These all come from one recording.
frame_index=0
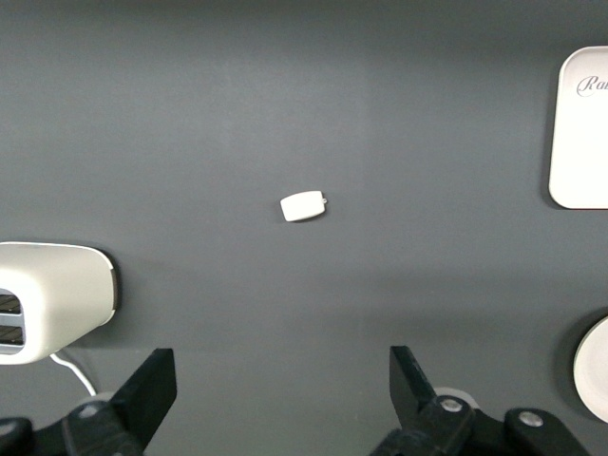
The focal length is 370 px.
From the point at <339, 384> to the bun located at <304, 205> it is 301mm.
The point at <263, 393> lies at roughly 617mm from the camera.
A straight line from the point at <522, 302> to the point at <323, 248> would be 316mm long.
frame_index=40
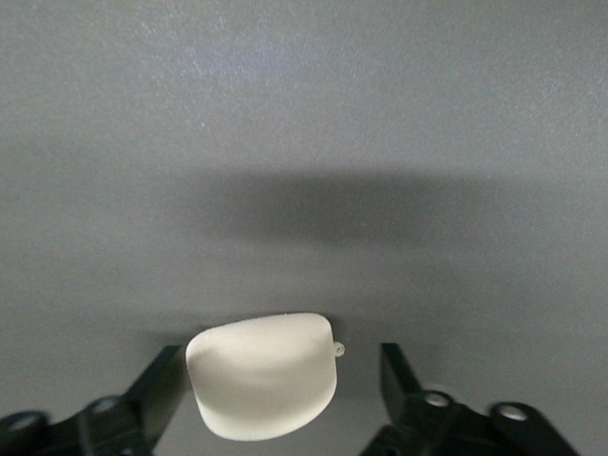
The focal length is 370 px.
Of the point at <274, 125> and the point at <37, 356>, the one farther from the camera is the point at <37, 356>.
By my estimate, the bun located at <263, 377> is 143mm from the camera.
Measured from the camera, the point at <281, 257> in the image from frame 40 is 154mm away.
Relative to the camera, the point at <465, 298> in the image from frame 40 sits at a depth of 162mm.
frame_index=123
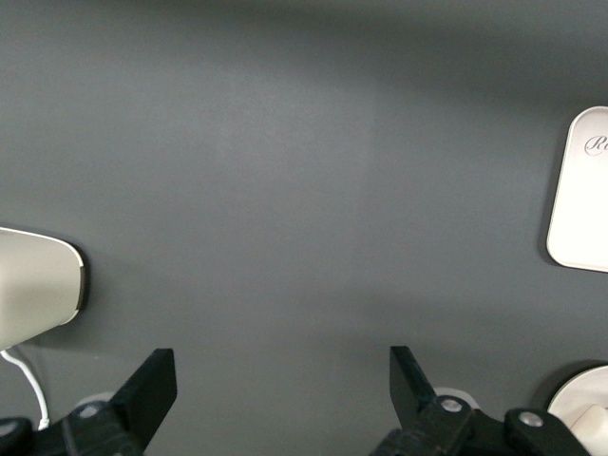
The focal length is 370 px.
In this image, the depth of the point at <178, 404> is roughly 580mm.
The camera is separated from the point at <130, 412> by 115mm.
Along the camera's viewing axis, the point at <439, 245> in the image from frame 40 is 155mm out.
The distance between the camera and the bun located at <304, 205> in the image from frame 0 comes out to 545mm.
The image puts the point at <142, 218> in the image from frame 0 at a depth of 589mm.
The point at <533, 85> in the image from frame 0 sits 515mm from the camera.
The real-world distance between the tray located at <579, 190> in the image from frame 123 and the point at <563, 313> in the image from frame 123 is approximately 177mm.
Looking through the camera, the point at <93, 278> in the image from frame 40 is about 154mm away.
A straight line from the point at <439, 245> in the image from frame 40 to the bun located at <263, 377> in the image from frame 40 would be 90mm long.
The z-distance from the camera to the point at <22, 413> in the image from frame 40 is 104mm.
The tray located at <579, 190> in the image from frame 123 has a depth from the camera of 505mm.
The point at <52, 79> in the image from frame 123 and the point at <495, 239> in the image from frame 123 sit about 689mm from each other.
